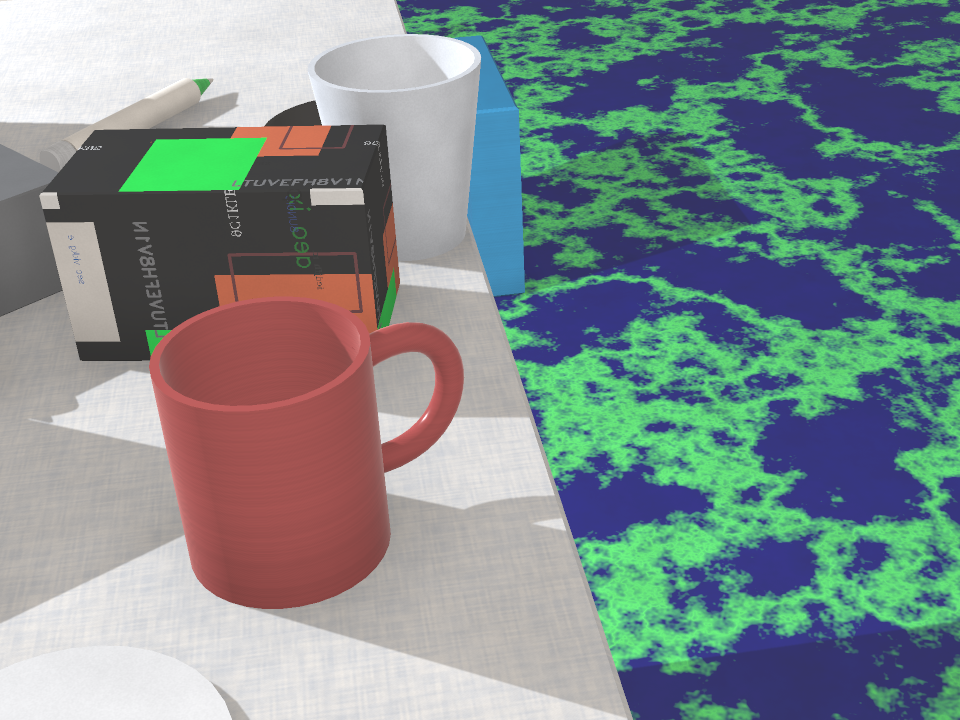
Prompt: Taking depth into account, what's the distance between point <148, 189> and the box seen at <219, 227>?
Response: about 1.2in

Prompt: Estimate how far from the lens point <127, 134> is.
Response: about 21.8in

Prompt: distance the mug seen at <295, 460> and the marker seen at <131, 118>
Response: about 16.9in

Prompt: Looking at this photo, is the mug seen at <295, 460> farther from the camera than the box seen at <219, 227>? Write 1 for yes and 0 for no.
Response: 0

